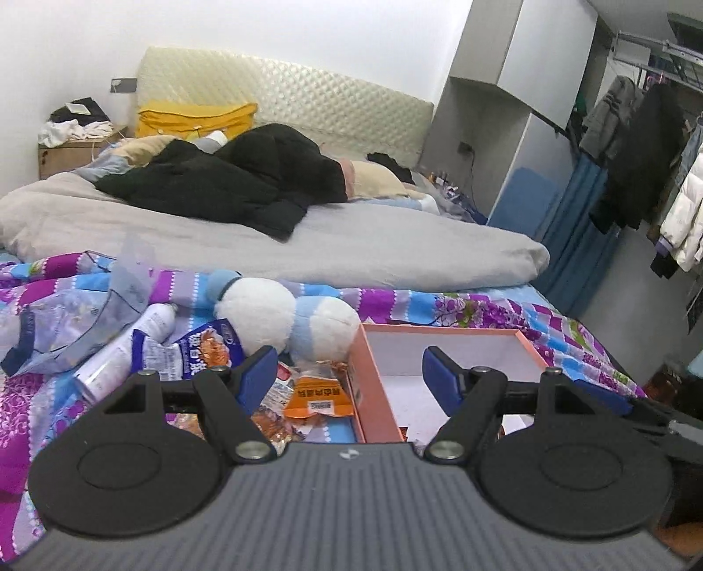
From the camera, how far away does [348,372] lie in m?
0.488

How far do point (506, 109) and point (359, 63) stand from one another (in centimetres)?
99.2

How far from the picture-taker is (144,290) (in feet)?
1.424

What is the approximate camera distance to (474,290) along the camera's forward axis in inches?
36.35

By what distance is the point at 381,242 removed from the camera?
876 millimetres

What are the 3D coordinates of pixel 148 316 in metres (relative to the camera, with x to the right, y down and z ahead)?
(-0.313, 0.061, 0.438)

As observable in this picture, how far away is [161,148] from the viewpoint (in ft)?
2.957

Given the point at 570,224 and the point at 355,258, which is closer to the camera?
the point at 355,258

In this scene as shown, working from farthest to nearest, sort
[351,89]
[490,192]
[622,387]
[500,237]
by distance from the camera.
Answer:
[490,192] > [351,89] > [500,237] > [622,387]

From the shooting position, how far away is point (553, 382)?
84mm

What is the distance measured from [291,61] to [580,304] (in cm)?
264.5

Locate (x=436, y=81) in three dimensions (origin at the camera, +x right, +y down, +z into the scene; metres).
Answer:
(0.567, -1.300, 1.878)

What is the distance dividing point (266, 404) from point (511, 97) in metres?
2.006

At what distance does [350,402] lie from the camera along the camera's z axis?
44.1 cm

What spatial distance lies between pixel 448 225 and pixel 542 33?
150.2 centimetres

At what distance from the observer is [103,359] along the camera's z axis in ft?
1.117

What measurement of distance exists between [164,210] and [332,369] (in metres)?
0.527

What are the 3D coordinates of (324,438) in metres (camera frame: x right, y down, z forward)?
(-0.037, 0.221, 0.410)

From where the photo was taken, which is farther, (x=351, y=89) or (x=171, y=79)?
(x=351, y=89)

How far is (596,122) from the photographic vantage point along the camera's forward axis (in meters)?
1.178

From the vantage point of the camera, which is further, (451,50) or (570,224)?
(570,224)

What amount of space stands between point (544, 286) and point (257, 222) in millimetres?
2439

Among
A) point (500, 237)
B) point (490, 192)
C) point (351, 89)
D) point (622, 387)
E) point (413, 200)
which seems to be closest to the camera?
point (622, 387)
